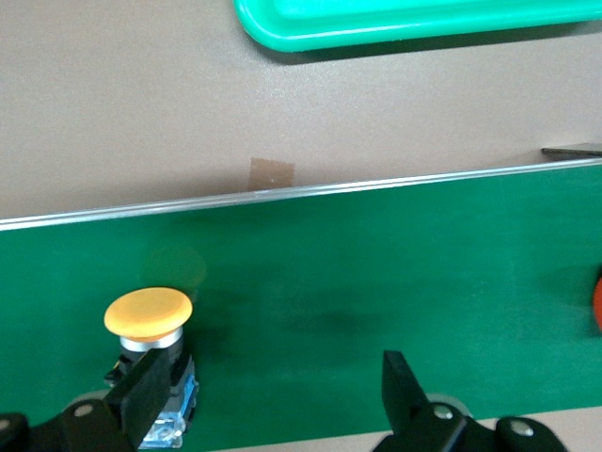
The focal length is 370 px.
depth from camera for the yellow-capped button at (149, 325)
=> 167 millimetres
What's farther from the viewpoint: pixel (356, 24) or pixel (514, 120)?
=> pixel (514, 120)
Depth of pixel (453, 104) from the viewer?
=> 238 millimetres
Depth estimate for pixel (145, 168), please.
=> 242 millimetres
